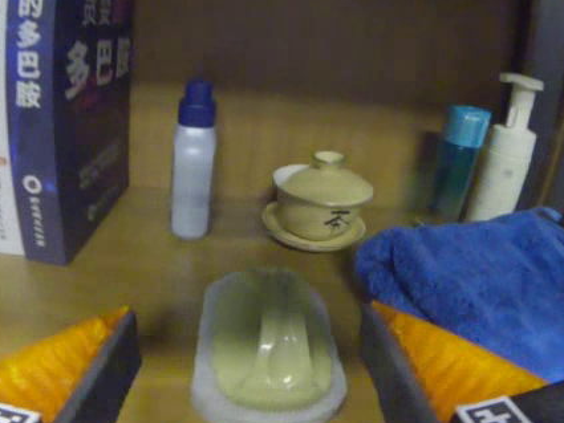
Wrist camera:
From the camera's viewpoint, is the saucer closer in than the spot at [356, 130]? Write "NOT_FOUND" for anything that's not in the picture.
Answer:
yes
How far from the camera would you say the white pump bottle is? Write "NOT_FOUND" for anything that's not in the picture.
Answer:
352 mm
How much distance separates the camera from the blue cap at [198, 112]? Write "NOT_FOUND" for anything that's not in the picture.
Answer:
300 mm
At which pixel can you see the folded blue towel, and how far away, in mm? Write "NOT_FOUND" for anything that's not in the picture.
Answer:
[511, 293], 226 mm
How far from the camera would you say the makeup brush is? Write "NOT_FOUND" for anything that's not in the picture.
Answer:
NOT_FOUND
